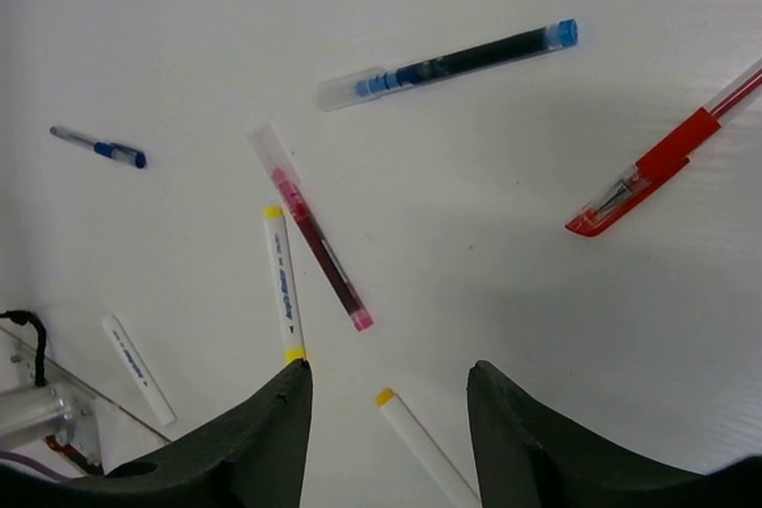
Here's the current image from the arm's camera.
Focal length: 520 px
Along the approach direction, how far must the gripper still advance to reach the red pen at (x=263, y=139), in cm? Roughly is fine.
about 21 cm
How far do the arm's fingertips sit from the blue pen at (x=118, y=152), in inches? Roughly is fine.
about 15 in
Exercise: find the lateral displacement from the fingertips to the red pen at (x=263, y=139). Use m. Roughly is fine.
left 0.08 m
